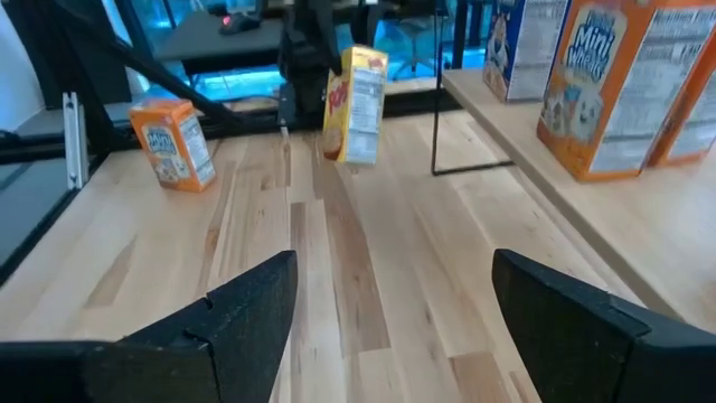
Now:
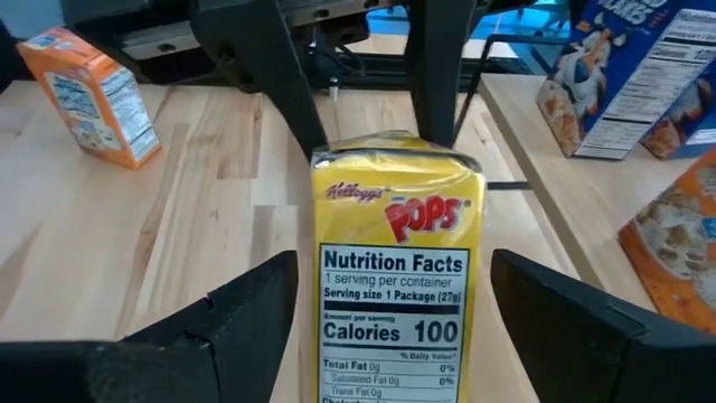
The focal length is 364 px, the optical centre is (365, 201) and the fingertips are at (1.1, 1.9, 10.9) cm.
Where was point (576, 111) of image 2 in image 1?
[500, 70]
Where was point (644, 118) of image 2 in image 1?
[541, 60]
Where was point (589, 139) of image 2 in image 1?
[511, 84]
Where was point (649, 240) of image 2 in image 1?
[548, 123]
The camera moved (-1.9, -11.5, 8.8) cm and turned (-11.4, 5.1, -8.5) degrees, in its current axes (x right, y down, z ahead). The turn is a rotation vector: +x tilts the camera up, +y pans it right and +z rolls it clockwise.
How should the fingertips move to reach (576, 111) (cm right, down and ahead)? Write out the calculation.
In image 1: (500, 70)
Lens distortion: small
Without the rotation = (500, 70) rotated by (11.4, -5.1, 8.5) degrees = (499, 8)
Parallax in y = 8 - 111 = -103 px
Pixels from centre = 8 - 201 = -193 px
Depth = (focal length * move down - pixels from centre * move ahead) / parallax = (364 * (-11.5) - (-193) * 8.8) / (-103) = (-4186 - (-1698.4)) / (-103) = -2487.6 / (-103) = 24.2 cm
Right of the camera ~ 14.2 cm
Down from the camera ~ -6.1 cm
From the fingertips = (right, down, depth) - fingertips = (14.2, -6.1, 24.2) - (1.1, 1.9, 10.9) = (13.1, -8.0, 13.3) cm
Would the fingertips close on that exact spot? no
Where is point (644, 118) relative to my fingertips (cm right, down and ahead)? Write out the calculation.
In image 1: (541, 60)
Lens distortion: small
Without the rotation = (541, 60) rotated by (11.4, -5.1, 8.5) degrees = (542, 5)
Parallax in y = 5 - 118 = -113 px
Pixels from centre = 5 - 201 = -196 px
Depth = (focal length * move down - pixels from centre * move ahead) / parallax = (364 * (-11.5) - (-196) * 8.8) / (-113) = (-4186 - (-1724.8)) / (-113) = -2461.2 / (-113) = 21.8 cm
Right of the camera ~ 17.0 cm
Down from the camera ~ -5.1 cm
From the fingertips = (right, down, depth) - fingertips = (17.0, -5.1, 21.8) - (1.1, 1.9, 10.9) = (15.9, -7.0, 10.9) cm
Would the fingertips close on that exact spot? no
